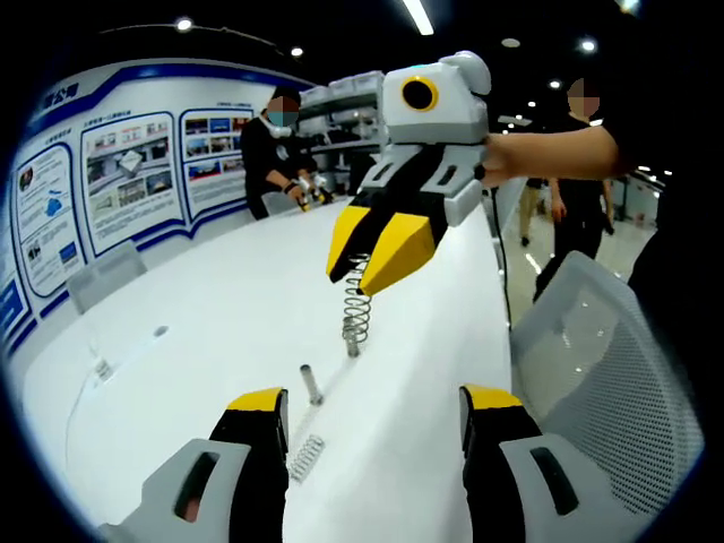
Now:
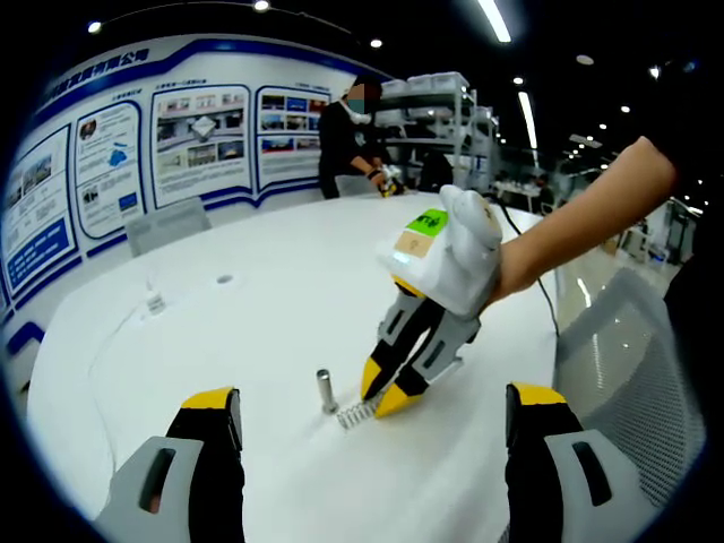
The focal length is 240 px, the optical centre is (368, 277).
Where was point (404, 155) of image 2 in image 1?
[331, 162]
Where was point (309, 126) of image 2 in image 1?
[233, 146]
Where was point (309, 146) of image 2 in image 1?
[235, 167]
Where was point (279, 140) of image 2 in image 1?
[206, 165]
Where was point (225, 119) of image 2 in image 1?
[151, 150]
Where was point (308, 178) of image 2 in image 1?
[236, 200]
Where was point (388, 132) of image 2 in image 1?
[313, 141]
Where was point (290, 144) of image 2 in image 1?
[216, 167]
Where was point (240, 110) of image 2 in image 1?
[164, 139]
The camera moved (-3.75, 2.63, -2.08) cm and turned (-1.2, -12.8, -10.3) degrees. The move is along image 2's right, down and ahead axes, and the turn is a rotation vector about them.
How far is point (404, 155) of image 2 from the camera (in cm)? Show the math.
In image 1: (331, 162)
Lens distortion: too large to triangulate
Depth ≈ 269.1 cm
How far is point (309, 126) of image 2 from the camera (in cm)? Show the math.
In image 1: (233, 146)
Lens distortion: too large to triangulate
Depth ≈ 214.4 cm
